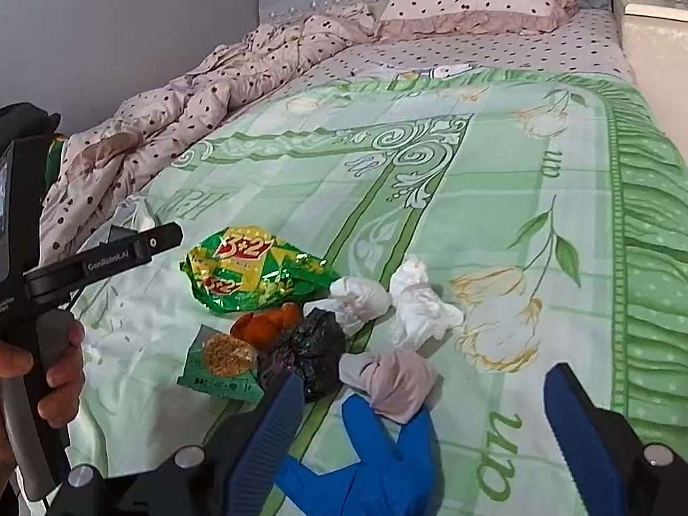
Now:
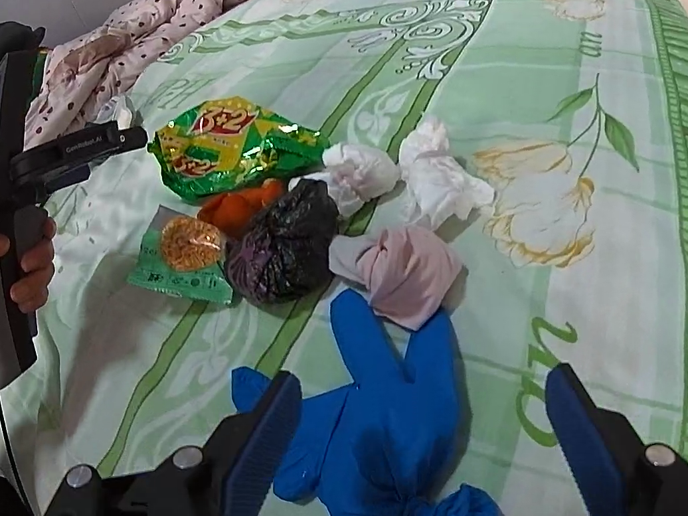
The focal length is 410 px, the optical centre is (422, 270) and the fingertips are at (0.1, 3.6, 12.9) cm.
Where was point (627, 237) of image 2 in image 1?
[566, 344]
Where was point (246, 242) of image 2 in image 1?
[275, 358]
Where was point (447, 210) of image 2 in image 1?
[427, 333]
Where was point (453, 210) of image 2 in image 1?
[431, 333]
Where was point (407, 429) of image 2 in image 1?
[397, 489]
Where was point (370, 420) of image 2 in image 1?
[372, 485]
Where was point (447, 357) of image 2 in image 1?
[427, 441]
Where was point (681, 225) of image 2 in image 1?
[613, 328]
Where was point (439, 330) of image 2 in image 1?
[421, 423]
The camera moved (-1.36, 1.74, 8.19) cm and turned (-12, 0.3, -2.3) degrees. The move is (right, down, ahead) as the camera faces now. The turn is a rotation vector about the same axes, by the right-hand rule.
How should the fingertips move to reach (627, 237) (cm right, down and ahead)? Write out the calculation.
Same point in image 1: (566, 344)
Lens distortion: too large to triangulate
Estimated depth ~ 21.7 cm
Right of the camera ~ 12.0 cm
Down from the camera ~ -2.0 cm
Offset = (right, down, depth) - fingertips = (12.0, -2.0, 21.7) - (0.1, 3.6, 12.9) = (11.9, -5.6, 8.8) cm
Is that point where the fingertips would close? no
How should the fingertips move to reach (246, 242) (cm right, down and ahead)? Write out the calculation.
Same point in image 1: (275, 358)
Lens distortion: small
Without the rotation = (275, 358) rotated by (12, -0.3, 2.3) degrees = (274, 265)
Shift in x = 274 - 246 = 28 px
Pixels from centre = 274 - 422 = -148 px
Depth = (focal length * move right - pixels from centre * move ahead) / shift = (410 * (-1.36) - (-148) * 8.19) / 28 = (-557.6 - (-1212.12)) / 28 = 654.52 / 28 = 23.4 cm
Right of the camera ~ -10.7 cm
Down from the camera ~ -1.7 cm
Offset = (right, down, depth) - fingertips = (-10.7, -1.7, 23.4) - (0.1, 3.6, 12.9) = (-10.8, -5.3, 10.5) cm
Is that point where the fingertips would close? no
